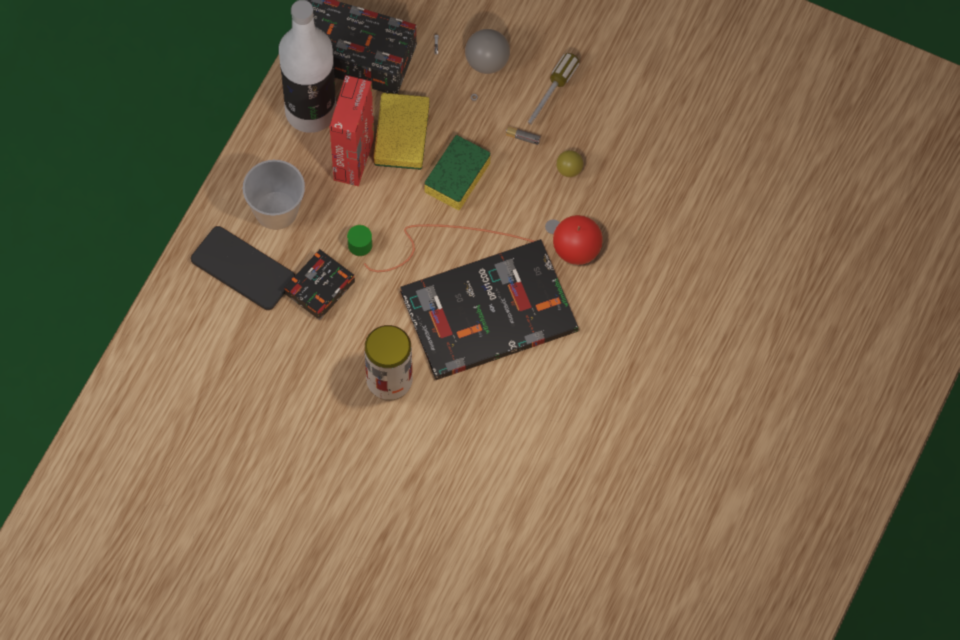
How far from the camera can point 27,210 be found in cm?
560.0

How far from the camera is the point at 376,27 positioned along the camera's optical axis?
16.121ft

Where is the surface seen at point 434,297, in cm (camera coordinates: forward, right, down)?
(479.0, -6.5, -3.2)

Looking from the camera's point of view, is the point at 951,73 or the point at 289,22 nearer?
the point at 951,73

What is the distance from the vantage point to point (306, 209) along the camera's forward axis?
486.5cm

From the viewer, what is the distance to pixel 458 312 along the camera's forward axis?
15.685 ft

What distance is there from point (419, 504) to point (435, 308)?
0.966 ft

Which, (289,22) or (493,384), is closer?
(493,384)

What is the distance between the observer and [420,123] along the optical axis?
4894 millimetres

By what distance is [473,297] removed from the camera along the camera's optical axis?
188.60 inches

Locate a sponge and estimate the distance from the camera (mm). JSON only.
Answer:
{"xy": [457, 172], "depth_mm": 4854}

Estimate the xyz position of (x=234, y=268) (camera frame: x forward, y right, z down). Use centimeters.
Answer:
(481.7, -35.4, -7.4)

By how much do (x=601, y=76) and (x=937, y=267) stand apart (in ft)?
1.880

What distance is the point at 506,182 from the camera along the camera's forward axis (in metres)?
4.885

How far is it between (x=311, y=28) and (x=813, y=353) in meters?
0.852

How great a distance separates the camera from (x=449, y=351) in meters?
4.756

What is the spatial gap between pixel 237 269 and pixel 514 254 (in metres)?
0.400
